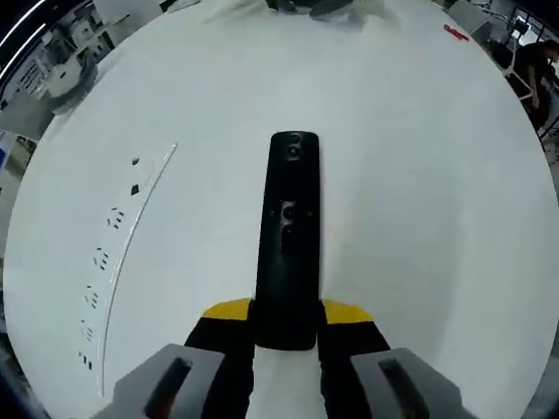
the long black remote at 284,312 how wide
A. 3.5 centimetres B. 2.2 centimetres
A

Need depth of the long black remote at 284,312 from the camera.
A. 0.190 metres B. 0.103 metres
B

